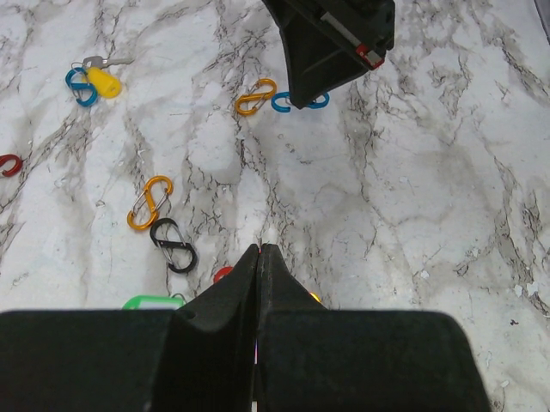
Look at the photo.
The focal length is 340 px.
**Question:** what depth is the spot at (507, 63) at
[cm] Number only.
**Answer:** 34.7

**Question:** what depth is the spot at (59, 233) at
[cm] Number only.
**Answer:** 26.9

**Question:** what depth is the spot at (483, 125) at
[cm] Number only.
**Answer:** 31.2

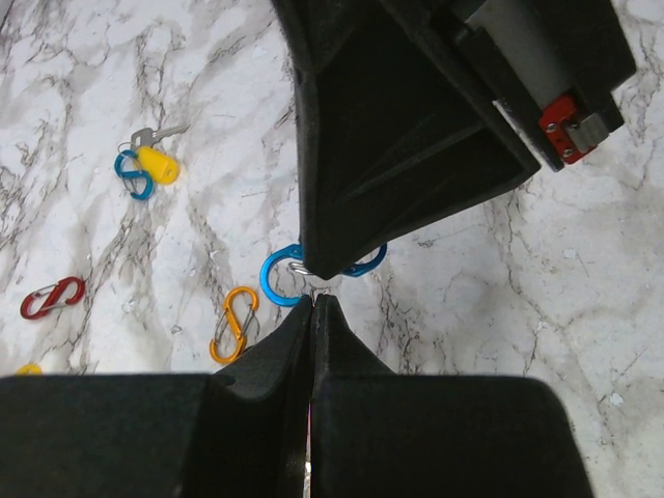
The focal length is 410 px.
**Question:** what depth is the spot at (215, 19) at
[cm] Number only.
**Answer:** 38.0

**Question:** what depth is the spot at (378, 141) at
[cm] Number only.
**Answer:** 10.9

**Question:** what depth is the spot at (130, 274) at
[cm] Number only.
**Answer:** 30.1

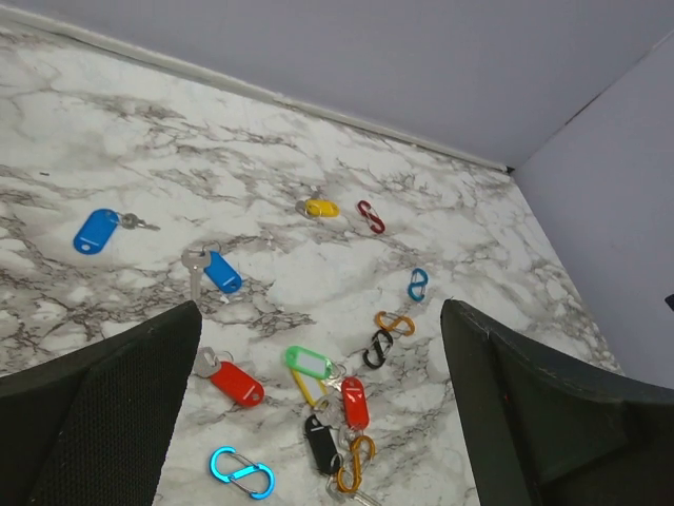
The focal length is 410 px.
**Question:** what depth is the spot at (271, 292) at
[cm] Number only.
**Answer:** 40.2

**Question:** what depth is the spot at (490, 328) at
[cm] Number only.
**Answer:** 11.1

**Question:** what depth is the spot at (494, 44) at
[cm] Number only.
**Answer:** 62.2

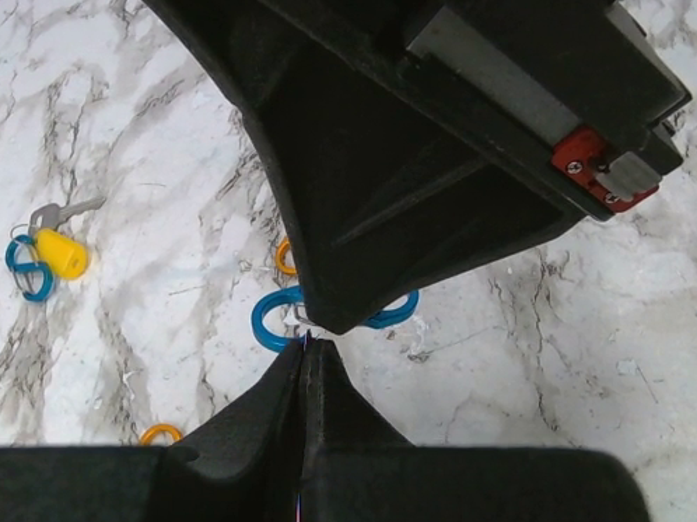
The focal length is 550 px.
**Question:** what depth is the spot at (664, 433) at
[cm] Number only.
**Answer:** 21.0

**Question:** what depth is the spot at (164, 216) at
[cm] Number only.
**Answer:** 32.1

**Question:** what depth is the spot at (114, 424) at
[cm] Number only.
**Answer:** 26.4

